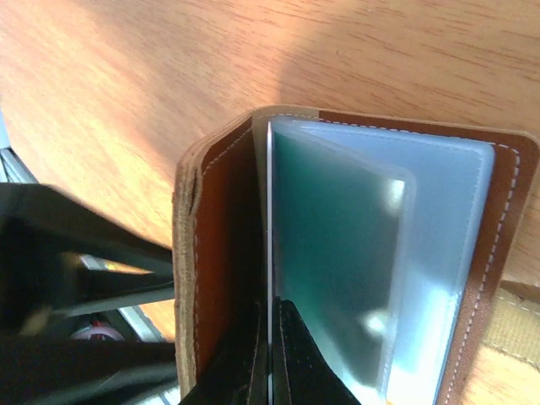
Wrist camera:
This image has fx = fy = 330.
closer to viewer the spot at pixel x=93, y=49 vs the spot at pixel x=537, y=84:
spot at pixel x=537, y=84
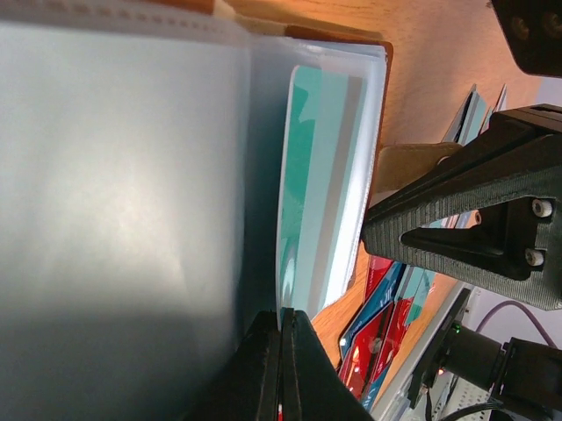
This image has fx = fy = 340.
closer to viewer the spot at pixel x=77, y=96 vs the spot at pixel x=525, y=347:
spot at pixel x=77, y=96
